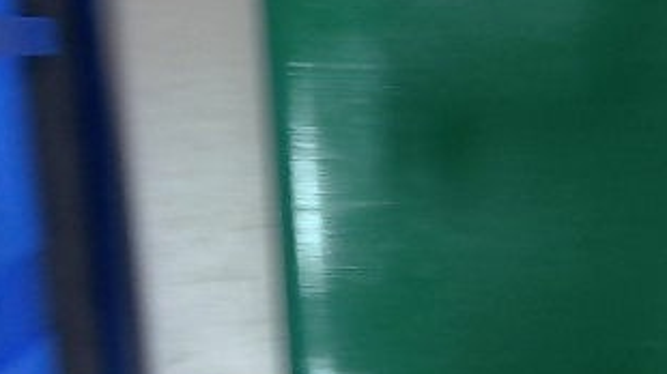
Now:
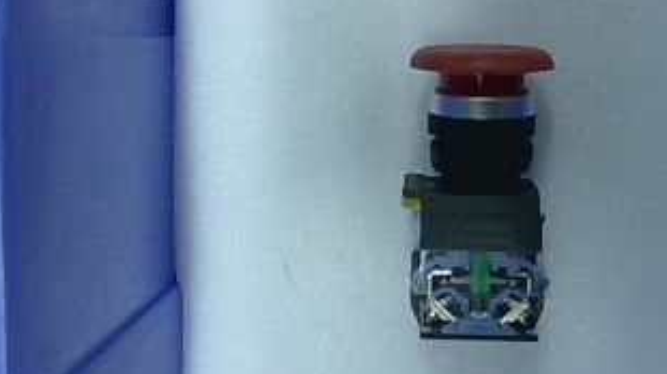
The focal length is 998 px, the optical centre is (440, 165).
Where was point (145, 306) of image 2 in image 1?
out of view
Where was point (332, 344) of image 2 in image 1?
out of view
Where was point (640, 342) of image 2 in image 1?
out of view
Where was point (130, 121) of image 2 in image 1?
out of view
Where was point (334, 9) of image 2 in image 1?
out of view
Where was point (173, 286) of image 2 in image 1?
out of view
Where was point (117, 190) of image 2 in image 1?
out of view
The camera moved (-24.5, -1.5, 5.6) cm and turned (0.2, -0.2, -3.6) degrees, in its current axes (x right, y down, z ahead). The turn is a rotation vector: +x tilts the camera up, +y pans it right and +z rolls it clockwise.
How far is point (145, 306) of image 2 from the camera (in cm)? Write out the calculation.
In image 1: out of view, so can't triangulate
Estimated depth ≈ 26.8 cm
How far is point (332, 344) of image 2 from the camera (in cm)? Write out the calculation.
In image 1: out of view, so can't triangulate
Estimated depth ≈ 29.7 cm
